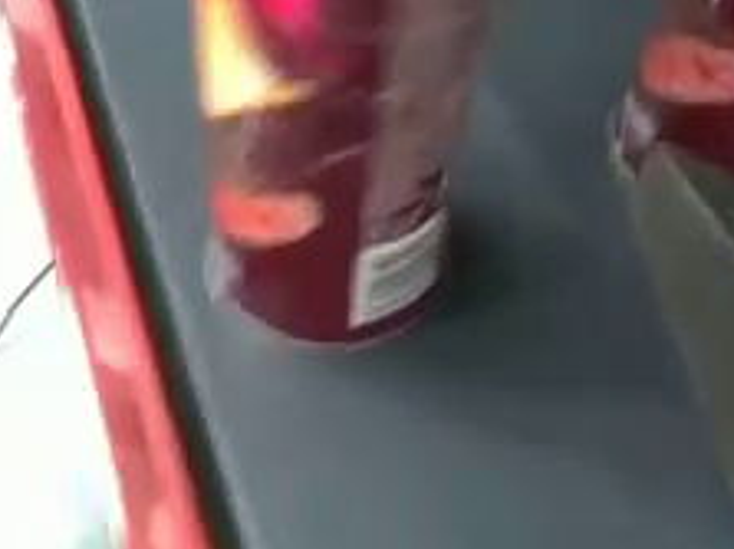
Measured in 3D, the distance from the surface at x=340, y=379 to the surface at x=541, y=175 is 9 cm.
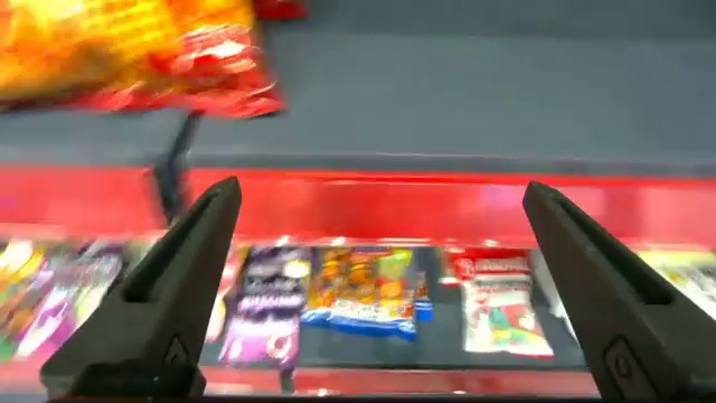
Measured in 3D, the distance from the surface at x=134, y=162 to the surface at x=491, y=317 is 49 cm.
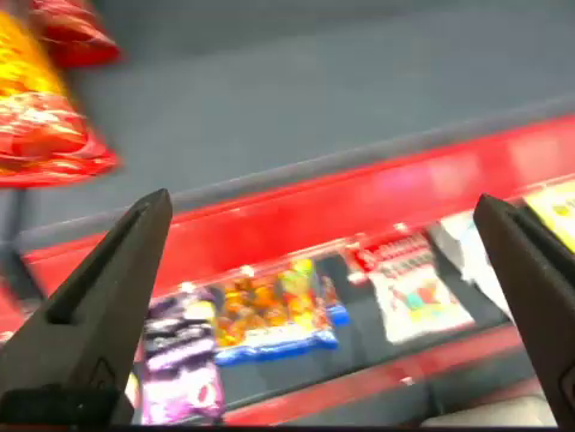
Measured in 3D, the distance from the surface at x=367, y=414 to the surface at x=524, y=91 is 49 cm.
